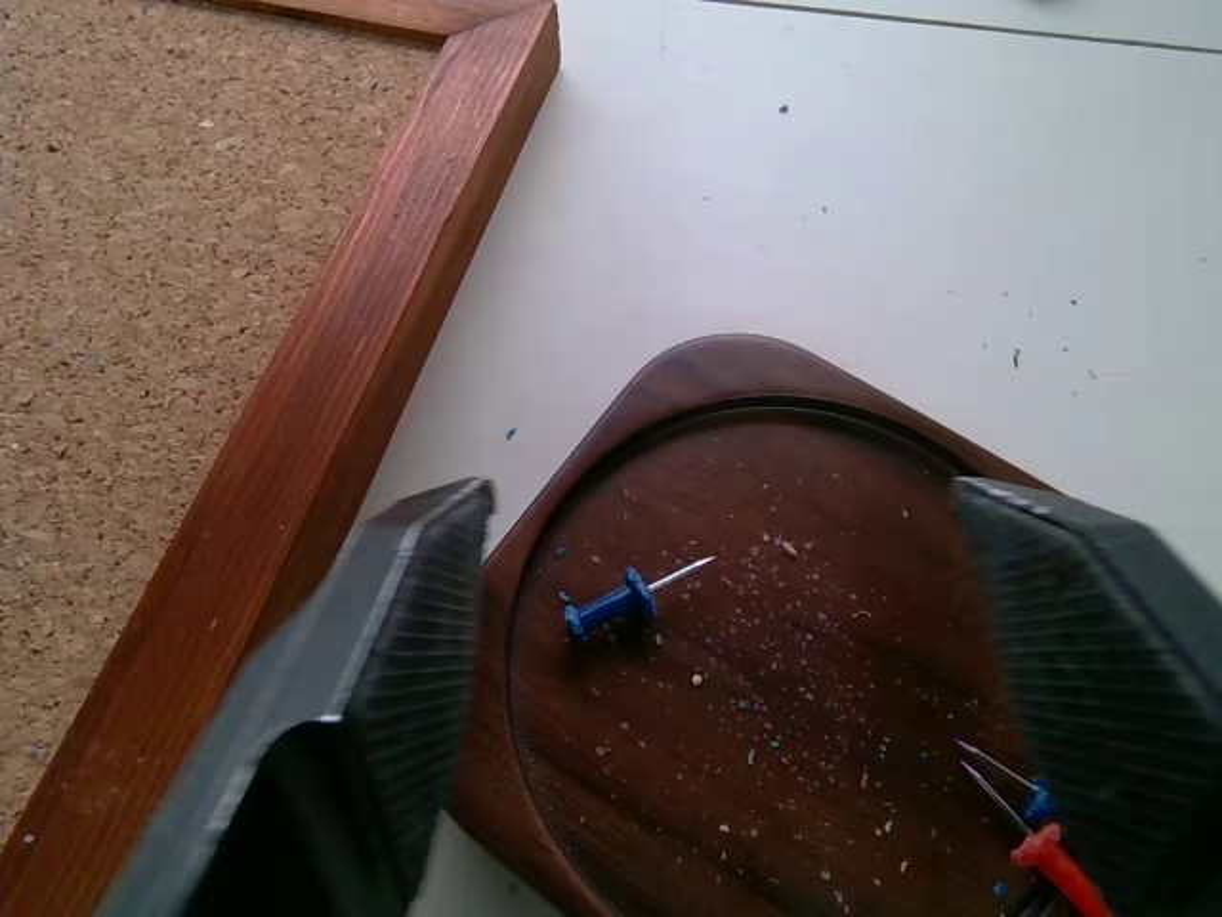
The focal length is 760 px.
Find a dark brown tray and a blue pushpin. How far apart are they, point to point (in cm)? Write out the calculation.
Dark brown tray: at (787, 784), depth ≈ 10.9 cm
Blue pushpin: at (631, 602), depth ≈ 11.7 cm
Difference in the image plane ≈ 3.4 cm
Depth difference = 11.7 - 10.9 = 0.8 cm
Distance = √(difference in the image plane² + depth difference²) = √(3.4² + 0.8²) = 3.5 cm
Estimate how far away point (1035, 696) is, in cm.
8.0
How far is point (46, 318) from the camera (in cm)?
13.1
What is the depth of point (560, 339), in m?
0.144
